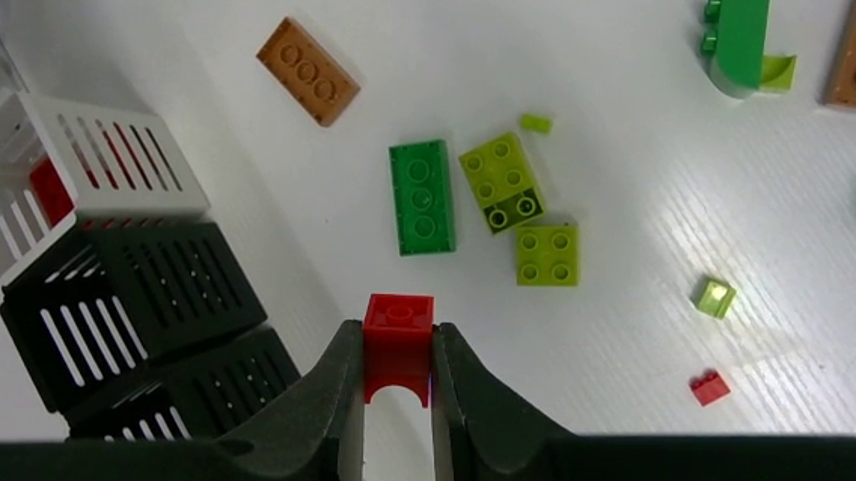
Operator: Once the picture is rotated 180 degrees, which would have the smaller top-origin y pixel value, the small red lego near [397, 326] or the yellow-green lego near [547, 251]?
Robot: the small red lego
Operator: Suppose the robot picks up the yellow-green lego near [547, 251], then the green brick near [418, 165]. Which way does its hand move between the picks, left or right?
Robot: left
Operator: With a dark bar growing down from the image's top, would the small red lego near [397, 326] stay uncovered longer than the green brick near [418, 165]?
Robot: yes
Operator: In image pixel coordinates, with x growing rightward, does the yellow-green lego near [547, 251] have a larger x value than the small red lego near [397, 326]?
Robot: yes
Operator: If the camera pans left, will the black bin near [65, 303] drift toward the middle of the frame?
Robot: yes
